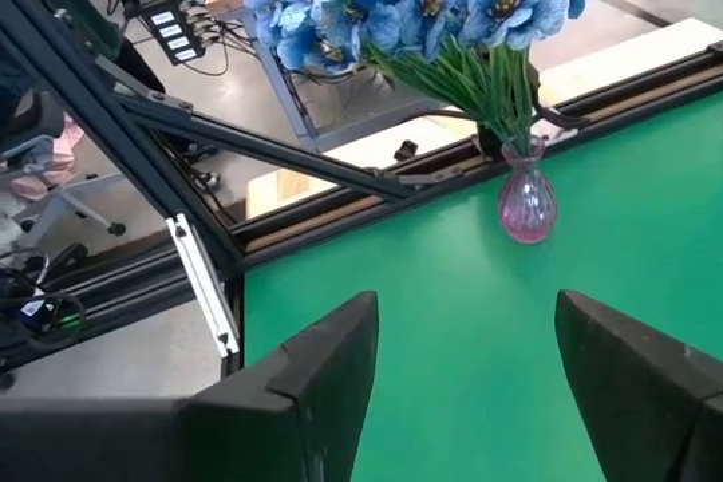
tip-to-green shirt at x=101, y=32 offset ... Left by 275 mm, up by 89 mm, forward by 289 mm.
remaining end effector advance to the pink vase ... 302 mm.
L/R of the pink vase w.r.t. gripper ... Right.
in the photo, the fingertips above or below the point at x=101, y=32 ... Below.
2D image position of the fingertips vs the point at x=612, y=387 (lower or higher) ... Higher.
